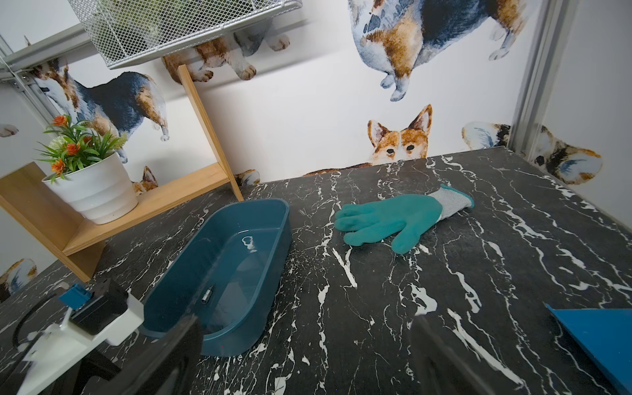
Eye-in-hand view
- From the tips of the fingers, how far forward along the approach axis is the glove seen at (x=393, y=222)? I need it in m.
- 0.250 meters
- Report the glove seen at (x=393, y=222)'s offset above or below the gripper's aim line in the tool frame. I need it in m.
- down: 0.106 meters
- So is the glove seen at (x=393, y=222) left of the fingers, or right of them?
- right
